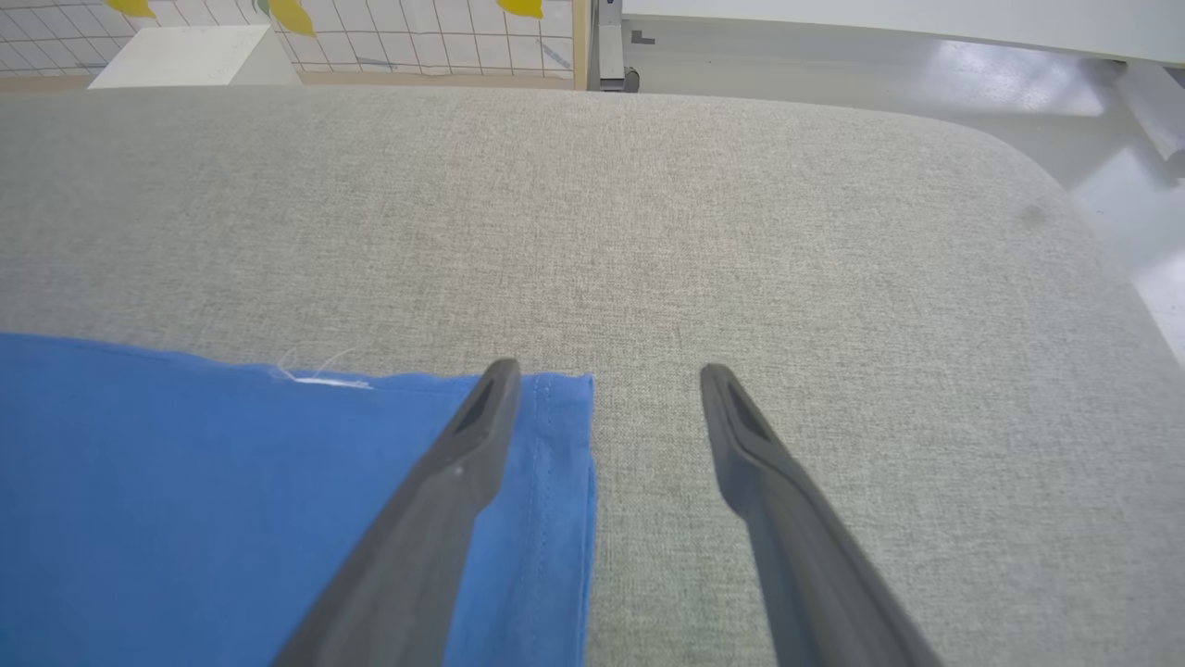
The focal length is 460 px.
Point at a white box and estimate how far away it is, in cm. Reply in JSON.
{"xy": [184, 56], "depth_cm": 63.1}
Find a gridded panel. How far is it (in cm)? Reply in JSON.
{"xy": [417, 32], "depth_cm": 67.7}
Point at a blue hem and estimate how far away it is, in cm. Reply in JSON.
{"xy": [547, 482], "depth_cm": 14.2}
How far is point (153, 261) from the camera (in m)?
0.183
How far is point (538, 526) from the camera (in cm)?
13.6
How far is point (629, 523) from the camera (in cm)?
14.1
